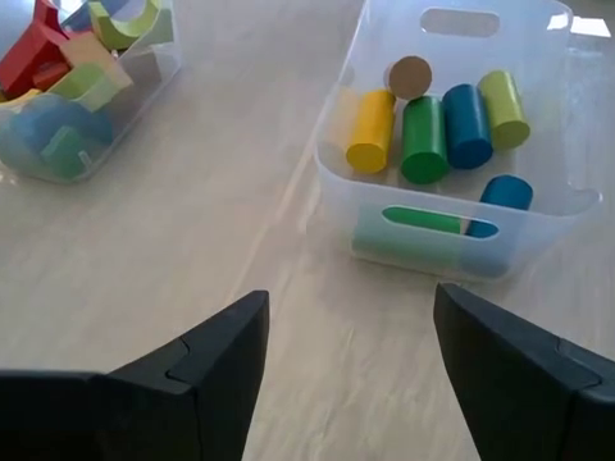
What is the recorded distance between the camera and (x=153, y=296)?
25.9 centimetres

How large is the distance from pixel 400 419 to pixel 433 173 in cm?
15.8

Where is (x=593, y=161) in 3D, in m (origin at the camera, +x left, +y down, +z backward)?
(-0.211, -0.051, -0.308)

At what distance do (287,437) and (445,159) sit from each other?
19.6 centimetres

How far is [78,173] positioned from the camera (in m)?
0.32

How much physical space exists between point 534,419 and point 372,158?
239 mm

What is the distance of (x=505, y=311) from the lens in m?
0.09

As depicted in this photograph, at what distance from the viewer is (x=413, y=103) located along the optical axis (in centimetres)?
30.6

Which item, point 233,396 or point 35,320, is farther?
point 35,320

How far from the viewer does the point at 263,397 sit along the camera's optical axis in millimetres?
222

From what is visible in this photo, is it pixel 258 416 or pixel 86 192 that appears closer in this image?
pixel 258 416

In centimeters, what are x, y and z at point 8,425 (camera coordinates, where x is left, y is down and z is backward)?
(2.6, 1.7, -3.5)

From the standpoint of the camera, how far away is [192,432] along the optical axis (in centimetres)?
5.5

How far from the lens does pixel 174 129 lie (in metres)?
0.35

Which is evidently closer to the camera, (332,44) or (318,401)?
(318,401)

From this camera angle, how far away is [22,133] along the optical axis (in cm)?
27.7

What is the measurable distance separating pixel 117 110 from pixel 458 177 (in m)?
0.27

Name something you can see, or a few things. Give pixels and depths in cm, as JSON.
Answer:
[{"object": "blocks", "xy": [431, 128], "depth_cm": 28.6}]
